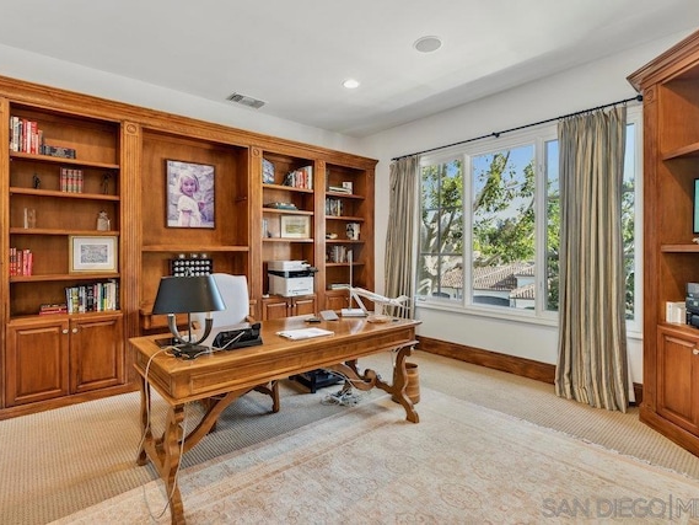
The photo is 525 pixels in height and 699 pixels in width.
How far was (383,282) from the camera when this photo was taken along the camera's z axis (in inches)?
207

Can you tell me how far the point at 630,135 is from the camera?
321 cm

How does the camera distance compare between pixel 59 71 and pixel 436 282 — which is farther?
pixel 436 282

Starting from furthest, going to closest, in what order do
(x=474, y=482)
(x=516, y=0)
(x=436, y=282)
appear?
(x=436, y=282) → (x=516, y=0) → (x=474, y=482)

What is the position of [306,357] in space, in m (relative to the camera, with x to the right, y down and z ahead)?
(-0.25, 0.55, 2.23)

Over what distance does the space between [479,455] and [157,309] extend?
200 cm

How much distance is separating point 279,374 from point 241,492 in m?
0.60

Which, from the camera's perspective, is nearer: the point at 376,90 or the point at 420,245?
the point at 376,90

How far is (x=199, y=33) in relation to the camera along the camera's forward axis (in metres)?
2.86

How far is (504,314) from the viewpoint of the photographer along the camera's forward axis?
13.2 ft

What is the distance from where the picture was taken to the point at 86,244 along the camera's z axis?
3212 millimetres

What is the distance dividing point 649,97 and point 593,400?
228 centimetres

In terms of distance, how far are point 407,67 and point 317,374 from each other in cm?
282

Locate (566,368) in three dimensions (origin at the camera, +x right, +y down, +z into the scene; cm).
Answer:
(185, 90, 337)

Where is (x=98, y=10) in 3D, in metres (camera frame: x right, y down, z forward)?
(-1.68, -1.69, 2.55)

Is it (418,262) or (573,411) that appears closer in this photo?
(573,411)

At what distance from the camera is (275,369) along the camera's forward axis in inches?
82.2

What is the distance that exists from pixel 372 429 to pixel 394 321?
0.76 meters

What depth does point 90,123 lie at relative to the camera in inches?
130

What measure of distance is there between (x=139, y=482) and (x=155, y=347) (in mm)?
710

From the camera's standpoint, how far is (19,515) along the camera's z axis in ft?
5.78

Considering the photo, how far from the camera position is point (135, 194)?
11.0 feet

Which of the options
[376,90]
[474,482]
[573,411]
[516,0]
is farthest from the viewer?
[376,90]
